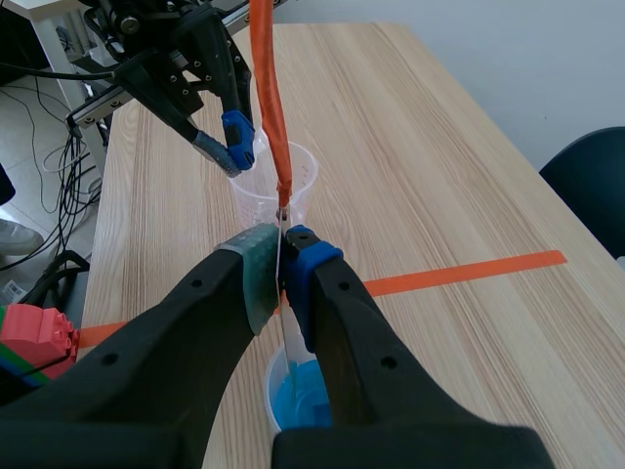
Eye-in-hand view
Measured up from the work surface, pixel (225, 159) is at 0.21 metres.
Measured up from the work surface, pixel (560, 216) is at 0.00 metres.
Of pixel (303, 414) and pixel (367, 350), pixel (303, 414) is lower.
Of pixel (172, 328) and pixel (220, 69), pixel (220, 69) is lower.
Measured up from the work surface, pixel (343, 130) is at 0.00 metres.
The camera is 0.35 metres above the work surface.
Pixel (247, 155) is 0.21 metres above the work surface.
